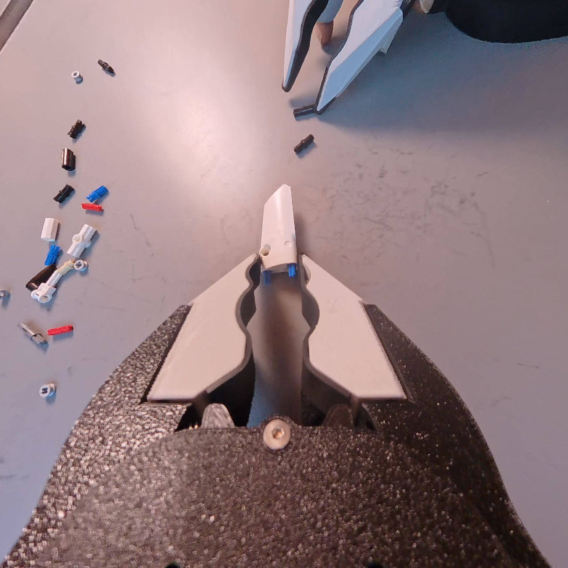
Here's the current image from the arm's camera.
the white pointed lego panel located at (278,226) camera distance (mm): 148
lens-to-spot at pixel (472,188) distance (mm): 152
depth to the spot at pixel (417,26) (mm): 186
the spot at pixel (289,133) camera range (mm): 179
nearest to cam (the spot at pixel (456,53)|the spot at pixel (294,265)): spot at pixel (294,265)
farther from camera (the spot at pixel (543,96) vs the spot at pixel (139,380)): spot at pixel (543,96)
straight-line distance the spot at pixel (543,96) to the white pointed lego panel located at (278,226) (mm): 199
